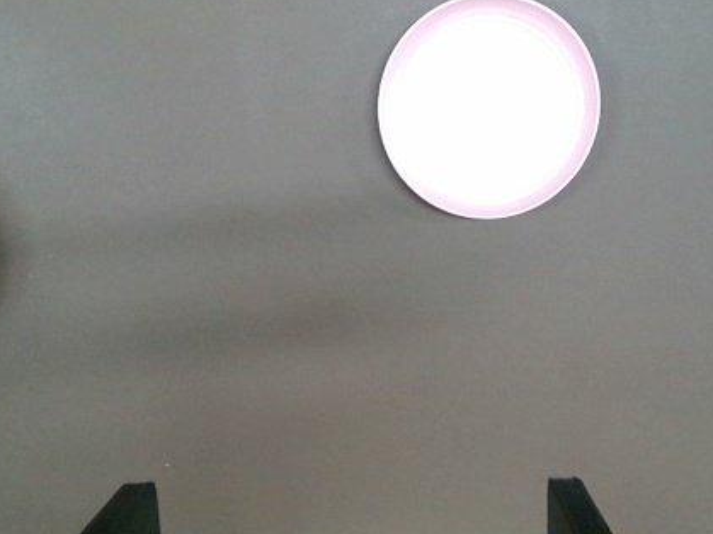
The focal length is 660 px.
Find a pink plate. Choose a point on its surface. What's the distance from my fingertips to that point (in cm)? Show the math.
Where the fingertips would meet: pixel (353, 490), depth ≈ 16.4 cm
Pink plate: pixel (489, 96), depth ≈ 59.0 cm
Forward = object depth − fingertip depth = 59.0 − 16.4 = 42.6 cm
Right of the fingertips ≈ 9.3 cm
Down from the fingertips ≈ -19.9 cm
Total distance = √(forward² + right² + down²) = √(42.6² + 9.3² + (-19.9)²) = 47.9 cm
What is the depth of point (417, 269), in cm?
63.6
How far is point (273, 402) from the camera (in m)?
0.67
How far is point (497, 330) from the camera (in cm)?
64.8
